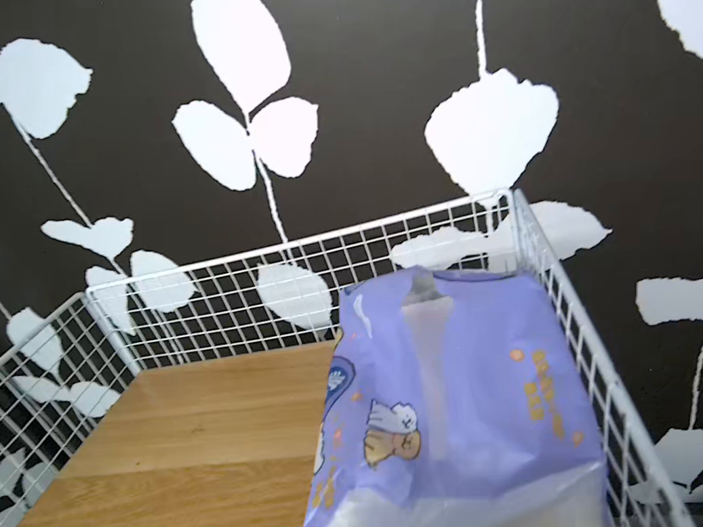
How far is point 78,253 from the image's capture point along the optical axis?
21.42 inches

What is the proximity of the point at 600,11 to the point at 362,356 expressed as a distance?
0.998 feet

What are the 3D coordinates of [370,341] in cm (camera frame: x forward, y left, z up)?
(20.0, -0.9, -3.3)

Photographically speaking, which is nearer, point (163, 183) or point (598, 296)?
point (598, 296)

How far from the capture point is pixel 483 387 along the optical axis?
154 millimetres

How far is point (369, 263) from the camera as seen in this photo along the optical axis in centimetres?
47.4

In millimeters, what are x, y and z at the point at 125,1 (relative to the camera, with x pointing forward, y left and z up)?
(405, 183, 196)

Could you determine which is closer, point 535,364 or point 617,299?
point 535,364

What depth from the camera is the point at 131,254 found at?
52.9cm

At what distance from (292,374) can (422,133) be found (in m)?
0.228

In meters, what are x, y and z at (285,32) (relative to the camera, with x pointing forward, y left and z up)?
(0.389, 0.052, 0.170)

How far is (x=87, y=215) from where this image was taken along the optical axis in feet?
1.688

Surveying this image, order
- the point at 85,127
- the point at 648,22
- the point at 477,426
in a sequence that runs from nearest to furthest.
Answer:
the point at 477,426 < the point at 648,22 < the point at 85,127

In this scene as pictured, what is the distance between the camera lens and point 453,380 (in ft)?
0.527

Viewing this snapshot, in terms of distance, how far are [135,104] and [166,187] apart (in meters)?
0.073

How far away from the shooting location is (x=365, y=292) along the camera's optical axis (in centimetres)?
22.4

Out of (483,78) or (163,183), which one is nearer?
(483,78)

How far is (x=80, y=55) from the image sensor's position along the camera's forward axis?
434mm

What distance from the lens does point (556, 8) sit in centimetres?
34.4

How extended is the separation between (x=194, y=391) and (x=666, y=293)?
428mm

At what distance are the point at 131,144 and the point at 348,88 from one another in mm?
221

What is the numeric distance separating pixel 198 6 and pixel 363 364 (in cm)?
33.1

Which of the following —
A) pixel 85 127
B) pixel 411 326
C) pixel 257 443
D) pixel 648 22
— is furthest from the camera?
pixel 85 127
